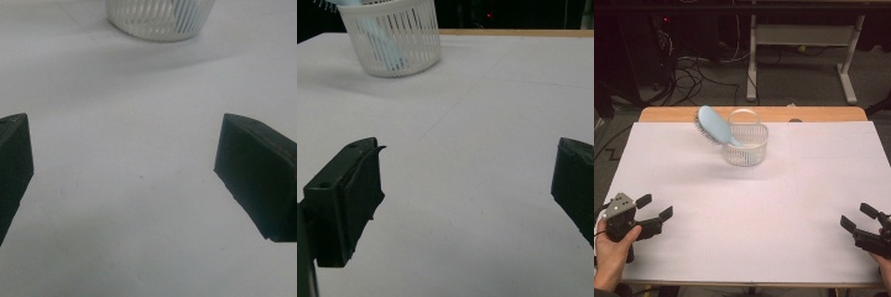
A straight line from the basket located at 161,18 to the spot at pixel 229,261 would be 244 mm long.
From the viewpoint of this photo, the basket located at 161,18 is 289 mm away.
Comparing how far the spot at pixel 54,235 and the spot at pixel 149,58 are from the camera, the nearer is the spot at pixel 54,235.
Between the spot at pixel 229,261 and the spot at pixel 9,68, the lens is nearest to the spot at pixel 229,261.
Between the spot at pixel 253,99 and the spot at pixel 207,224, the more distant from the lens is the spot at pixel 253,99.
The spot at pixel 203,16 lies at roughly 319 mm from the camera.
Taking depth into account, the spot at pixel 54,235 and the spot at pixel 149,58 are 209 mm apart.
